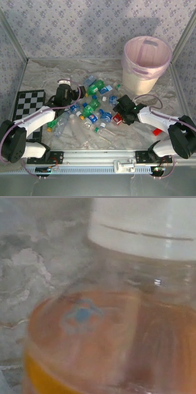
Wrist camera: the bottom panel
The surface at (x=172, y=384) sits 7 cm from the camera.
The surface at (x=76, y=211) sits 11 cm from the camera.
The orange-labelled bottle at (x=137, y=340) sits 8 cm from the camera.
